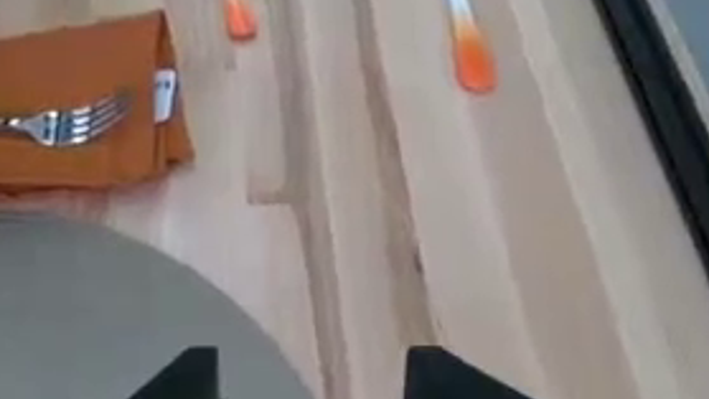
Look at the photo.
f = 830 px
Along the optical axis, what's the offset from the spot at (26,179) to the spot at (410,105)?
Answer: 7.4 cm
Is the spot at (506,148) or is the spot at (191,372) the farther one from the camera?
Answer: The spot at (506,148)
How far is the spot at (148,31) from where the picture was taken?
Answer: 47.8 cm
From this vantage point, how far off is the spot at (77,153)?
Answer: 43.3 cm
